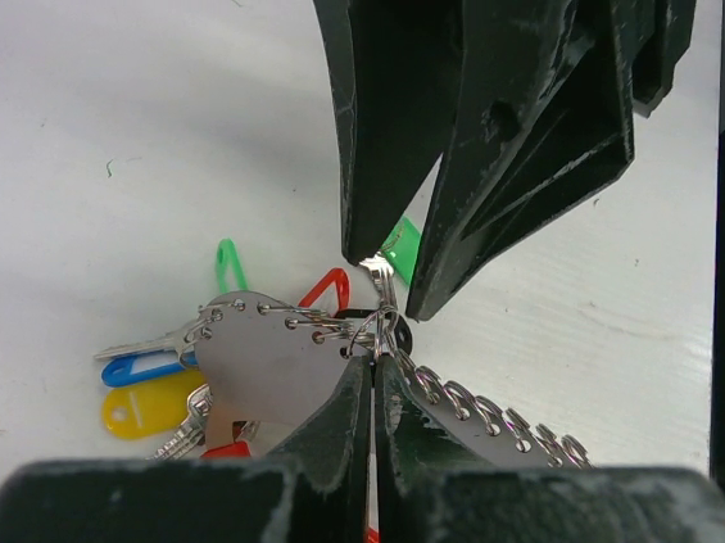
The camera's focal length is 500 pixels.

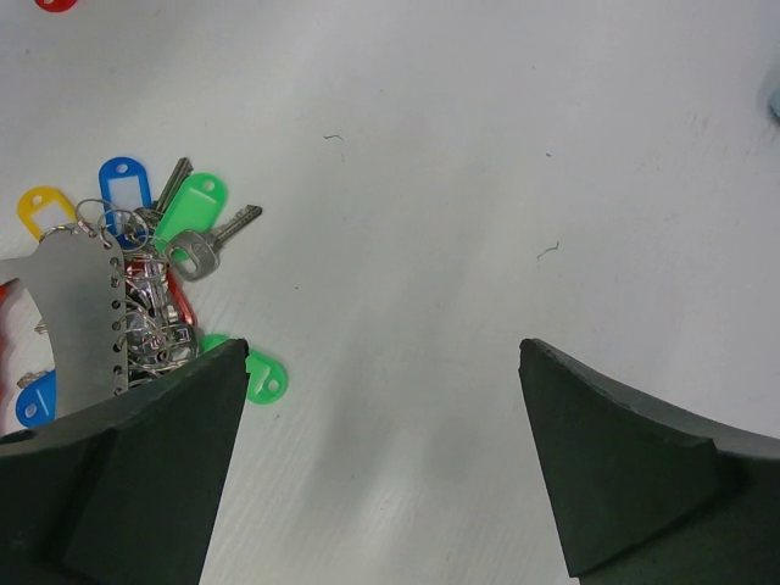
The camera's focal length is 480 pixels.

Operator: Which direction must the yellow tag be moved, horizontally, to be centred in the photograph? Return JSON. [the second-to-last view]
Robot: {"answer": "right"}
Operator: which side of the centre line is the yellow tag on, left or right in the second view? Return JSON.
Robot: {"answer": "left"}
